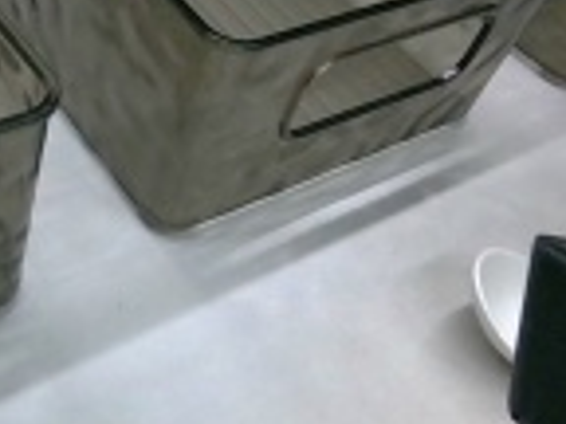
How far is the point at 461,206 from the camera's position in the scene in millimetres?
313

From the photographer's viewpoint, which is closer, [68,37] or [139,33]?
[139,33]

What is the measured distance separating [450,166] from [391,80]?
43mm

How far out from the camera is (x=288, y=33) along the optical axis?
218mm

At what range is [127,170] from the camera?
0.259m

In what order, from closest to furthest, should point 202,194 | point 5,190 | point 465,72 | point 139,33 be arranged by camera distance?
1. point 5,190
2. point 139,33
3. point 202,194
4. point 465,72

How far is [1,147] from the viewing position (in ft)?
0.567

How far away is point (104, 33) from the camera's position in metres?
0.243

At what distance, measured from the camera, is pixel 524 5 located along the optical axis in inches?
11.65

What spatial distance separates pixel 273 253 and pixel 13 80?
0.109 m

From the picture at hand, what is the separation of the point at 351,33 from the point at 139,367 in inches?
4.17

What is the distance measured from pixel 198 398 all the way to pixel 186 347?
0.016m

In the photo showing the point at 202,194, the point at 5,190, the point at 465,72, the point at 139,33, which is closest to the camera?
the point at 5,190

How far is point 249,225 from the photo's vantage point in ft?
0.903

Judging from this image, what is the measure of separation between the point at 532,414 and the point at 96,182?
0.189m

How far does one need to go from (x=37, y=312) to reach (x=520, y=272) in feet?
0.484

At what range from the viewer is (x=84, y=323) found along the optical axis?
0.232 metres

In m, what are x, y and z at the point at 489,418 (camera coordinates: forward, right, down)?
(0.256, 0.057, 0.059)

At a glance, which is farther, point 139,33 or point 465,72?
point 465,72

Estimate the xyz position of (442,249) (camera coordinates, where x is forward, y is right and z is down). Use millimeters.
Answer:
(295, 50, 12)

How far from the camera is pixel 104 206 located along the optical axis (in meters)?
0.262

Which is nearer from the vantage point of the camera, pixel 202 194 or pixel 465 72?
pixel 202 194

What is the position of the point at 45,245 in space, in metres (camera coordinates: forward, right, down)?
(0.245, -0.071, 0.010)
